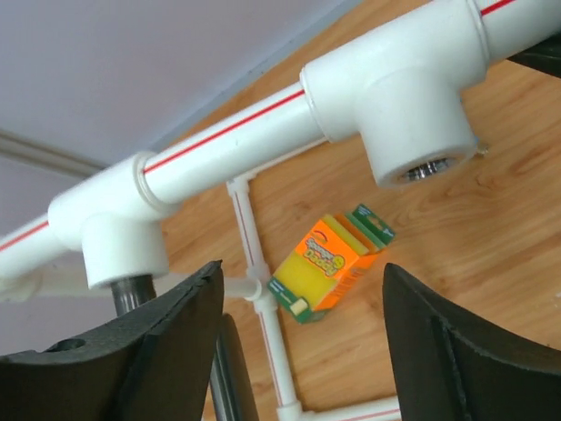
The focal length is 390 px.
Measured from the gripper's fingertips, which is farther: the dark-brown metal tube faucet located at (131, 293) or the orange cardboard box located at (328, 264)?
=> the orange cardboard box
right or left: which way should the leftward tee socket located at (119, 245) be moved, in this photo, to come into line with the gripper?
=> right
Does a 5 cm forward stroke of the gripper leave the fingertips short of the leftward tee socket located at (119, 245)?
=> no
